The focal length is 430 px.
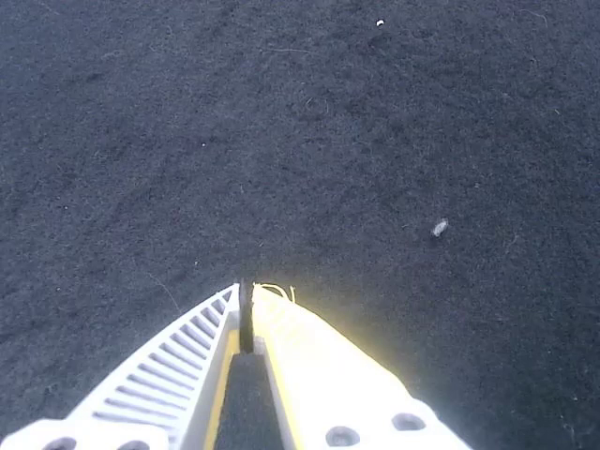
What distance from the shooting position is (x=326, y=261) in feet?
0.559

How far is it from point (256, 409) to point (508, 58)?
0.199 m

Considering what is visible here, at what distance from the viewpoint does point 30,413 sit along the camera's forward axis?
145 millimetres

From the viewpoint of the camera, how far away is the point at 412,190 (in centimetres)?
18.4

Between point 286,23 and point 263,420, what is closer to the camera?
point 263,420

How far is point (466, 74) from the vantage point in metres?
0.207

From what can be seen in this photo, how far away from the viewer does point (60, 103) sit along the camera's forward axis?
0.191 meters

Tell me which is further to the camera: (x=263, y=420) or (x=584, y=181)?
(x=584, y=181)

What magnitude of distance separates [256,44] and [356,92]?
2.16 inches

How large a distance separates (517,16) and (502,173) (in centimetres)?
9.5

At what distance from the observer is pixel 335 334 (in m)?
0.105

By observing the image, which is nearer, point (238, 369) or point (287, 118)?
point (238, 369)

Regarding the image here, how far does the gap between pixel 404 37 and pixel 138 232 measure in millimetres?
158

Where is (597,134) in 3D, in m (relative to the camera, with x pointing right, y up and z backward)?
(0.143, 0.040, -0.197)

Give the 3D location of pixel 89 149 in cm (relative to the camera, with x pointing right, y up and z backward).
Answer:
(-8.5, 3.0, -18.4)

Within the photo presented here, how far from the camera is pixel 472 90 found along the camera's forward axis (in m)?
0.204

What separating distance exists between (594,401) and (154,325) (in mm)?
165

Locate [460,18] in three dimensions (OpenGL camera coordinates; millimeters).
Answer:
(88, 104, -220)

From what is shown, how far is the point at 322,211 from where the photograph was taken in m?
0.178

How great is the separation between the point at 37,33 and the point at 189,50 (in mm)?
74

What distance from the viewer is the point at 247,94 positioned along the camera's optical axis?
0.650 feet
